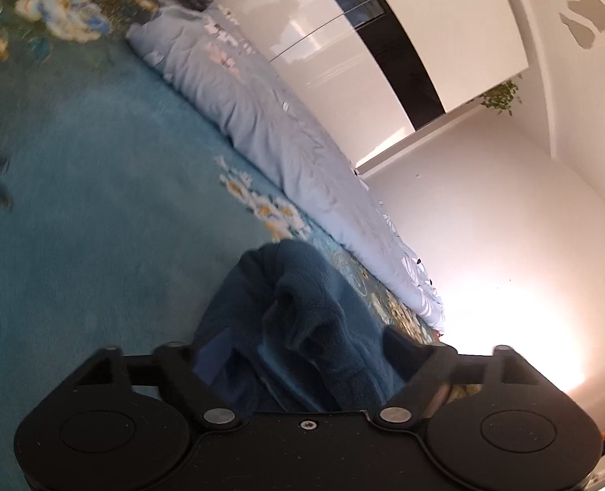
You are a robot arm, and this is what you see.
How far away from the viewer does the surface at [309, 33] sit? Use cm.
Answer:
144 cm from the camera.
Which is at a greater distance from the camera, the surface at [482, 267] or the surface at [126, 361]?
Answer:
The surface at [482, 267], by depth.
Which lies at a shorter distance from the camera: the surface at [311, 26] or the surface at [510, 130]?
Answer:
The nearer one is the surface at [311, 26].
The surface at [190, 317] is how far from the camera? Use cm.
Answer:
It's roughly 22 cm from the lens.
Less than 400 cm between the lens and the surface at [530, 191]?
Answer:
Yep.
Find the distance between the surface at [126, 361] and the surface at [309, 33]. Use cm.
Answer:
187 cm or so.
